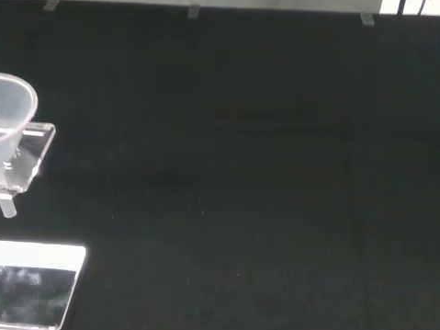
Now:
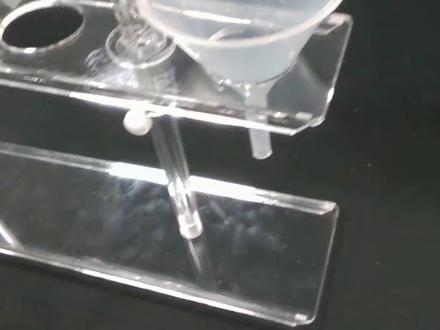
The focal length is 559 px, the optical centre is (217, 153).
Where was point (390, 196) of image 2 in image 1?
[123, 237]
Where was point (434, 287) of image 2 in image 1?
[145, 294]
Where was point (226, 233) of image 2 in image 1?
[0, 277]
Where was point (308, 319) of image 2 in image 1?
[56, 329]
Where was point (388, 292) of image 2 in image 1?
[115, 302]
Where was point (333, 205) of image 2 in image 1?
[82, 248]
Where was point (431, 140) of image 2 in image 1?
[154, 196]
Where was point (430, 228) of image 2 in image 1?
[147, 256]
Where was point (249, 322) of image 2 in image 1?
out of view
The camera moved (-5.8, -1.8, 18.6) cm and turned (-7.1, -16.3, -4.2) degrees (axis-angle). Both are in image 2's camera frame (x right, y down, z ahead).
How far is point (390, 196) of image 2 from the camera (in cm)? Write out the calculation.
Match in image 1: (123, 237)
Lens distortion: small
With the camera's turn undone = (123, 237) rotated by (7.1, 16.3, 4.2) degrees = (280, 165)
Disparity in x = 280 - 390 = -110 px
Pixels from centre = 280 - 217 = 63 px
Depth = (focal length * move right - pixels from centre * move ahead) / disparity = (559 * (-5.8) - 63 * 18.6) / (-110) = (-3242.2 - 1171.8) / (-110) = -4414 / (-110) = 40.1 cm
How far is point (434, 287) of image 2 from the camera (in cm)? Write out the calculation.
Match in image 1: (145, 294)
Lens distortion: small
With the camera's turn undone = (145, 294) rotated by (7.1, 16.3, 4.2) degrees = (298, 222)
Disparity in x = 298 - 434 = -136 px
Pixels from centre = 298 - 217 = 81 px
Depth = (focal length * move right - pixels from centre * move ahead) / disparity = (559 * (-5.8) - 81 * 18.6) / (-136) = (-3242.2 - 1506.6) / (-136) = -4748.8 / (-136) = 34.9 cm
